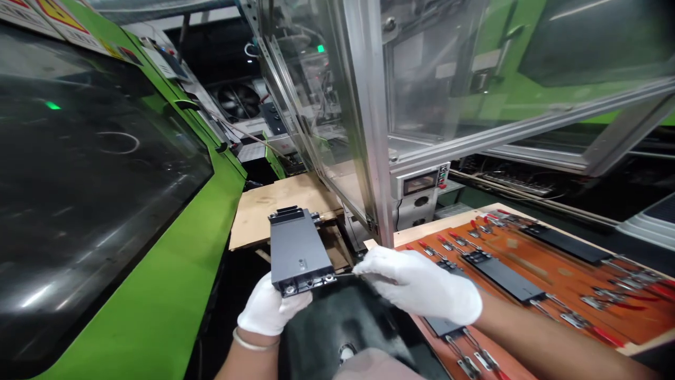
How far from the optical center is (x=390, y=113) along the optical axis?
1162 millimetres

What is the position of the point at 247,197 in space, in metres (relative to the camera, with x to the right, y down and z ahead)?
(-0.543, 0.063, 0.964)

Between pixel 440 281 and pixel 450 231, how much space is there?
786 mm

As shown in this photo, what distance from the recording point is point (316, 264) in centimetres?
24.3

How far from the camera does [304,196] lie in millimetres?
829

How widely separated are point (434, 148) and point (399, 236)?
734 millimetres

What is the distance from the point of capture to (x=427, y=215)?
4.349ft

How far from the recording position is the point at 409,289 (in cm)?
19.2

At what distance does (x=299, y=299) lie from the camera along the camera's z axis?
0.242 metres

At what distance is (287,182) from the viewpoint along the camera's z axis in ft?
3.399

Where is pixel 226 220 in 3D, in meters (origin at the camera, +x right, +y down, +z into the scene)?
(-0.546, 0.197, 0.783)

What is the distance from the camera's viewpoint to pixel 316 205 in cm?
74.1

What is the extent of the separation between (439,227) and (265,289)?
907mm

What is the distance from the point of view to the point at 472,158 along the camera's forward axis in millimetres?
1853

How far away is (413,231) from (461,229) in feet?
0.734

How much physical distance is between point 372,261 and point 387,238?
178 mm

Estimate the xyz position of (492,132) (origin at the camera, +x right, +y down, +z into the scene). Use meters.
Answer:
(0.234, -0.117, 0.274)
